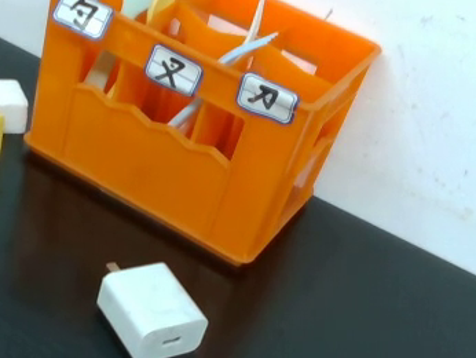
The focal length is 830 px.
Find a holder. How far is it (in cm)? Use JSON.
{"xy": [154, 165], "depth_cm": 56.6}
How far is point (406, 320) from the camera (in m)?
0.57
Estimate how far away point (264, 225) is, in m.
0.56
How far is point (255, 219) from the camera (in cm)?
54.7
